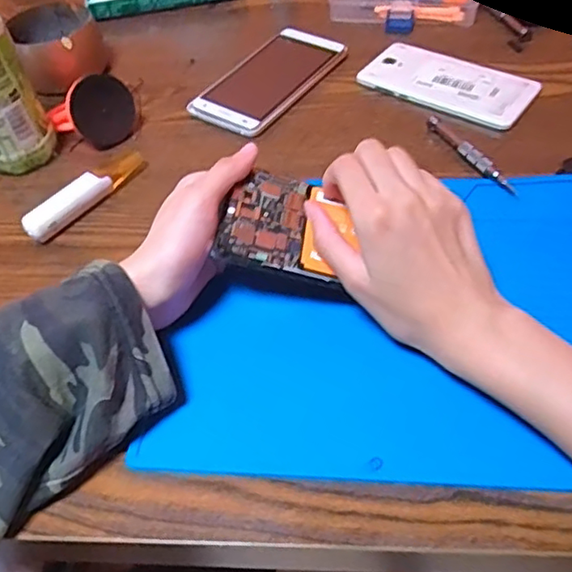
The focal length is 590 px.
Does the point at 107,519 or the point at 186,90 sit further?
the point at 186,90

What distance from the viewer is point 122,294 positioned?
0.319 meters

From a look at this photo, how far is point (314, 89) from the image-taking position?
1.724 ft

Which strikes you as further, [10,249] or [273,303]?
[10,249]

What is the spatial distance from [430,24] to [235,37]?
0.200m

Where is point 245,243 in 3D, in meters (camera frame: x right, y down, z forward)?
(-0.024, -0.025, 0.346)

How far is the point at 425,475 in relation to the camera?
29.7 cm

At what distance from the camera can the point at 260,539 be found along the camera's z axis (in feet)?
0.937

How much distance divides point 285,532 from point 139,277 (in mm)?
155

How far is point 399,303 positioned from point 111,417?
0.535 ft

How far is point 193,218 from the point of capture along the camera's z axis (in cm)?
33.6

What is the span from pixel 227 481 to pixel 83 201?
0.798 feet

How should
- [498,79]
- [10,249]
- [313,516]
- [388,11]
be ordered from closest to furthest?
[313,516]
[10,249]
[498,79]
[388,11]

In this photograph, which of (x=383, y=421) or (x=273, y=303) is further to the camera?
(x=273, y=303)

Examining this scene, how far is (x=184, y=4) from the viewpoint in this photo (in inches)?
25.56

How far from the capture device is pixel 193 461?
31.4 centimetres

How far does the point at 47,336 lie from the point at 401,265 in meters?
0.186

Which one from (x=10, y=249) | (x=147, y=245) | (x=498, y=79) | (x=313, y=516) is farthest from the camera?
(x=498, y=79)

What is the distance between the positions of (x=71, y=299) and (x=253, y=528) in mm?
151

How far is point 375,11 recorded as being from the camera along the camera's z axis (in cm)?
60.1

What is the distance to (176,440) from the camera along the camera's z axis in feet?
1.054

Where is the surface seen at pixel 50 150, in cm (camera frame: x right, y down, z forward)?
(-19.5, -11.3, 49.2)

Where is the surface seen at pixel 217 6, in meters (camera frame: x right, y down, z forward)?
(-0.076, -0.308, 0.655)
